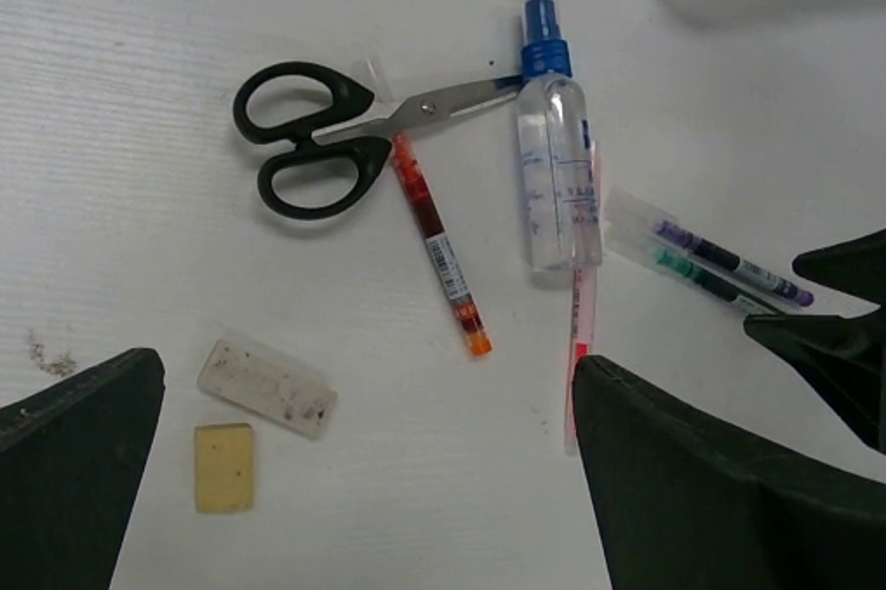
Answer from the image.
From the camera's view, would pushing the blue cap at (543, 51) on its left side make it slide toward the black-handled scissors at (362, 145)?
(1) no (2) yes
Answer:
1
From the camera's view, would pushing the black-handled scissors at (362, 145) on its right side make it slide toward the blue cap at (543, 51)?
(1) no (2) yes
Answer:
1
